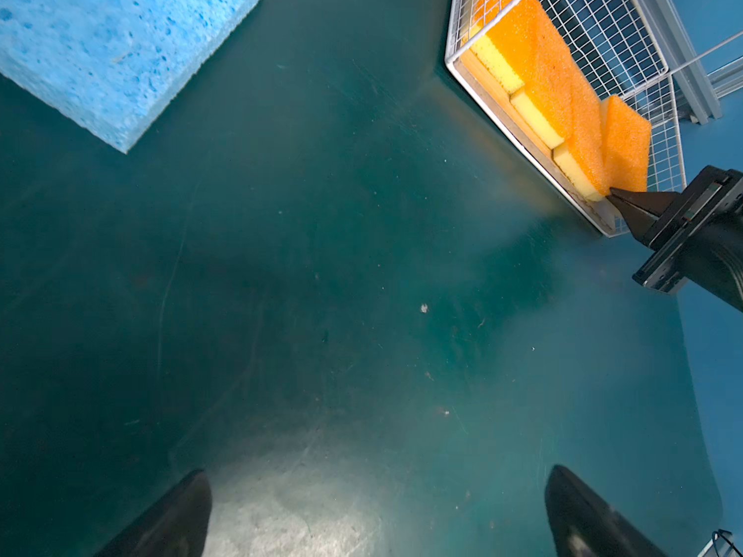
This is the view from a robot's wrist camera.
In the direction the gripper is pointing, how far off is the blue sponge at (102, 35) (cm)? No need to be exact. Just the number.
8
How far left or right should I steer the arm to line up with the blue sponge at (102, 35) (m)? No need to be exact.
0.10 to the left
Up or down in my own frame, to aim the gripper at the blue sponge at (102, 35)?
up
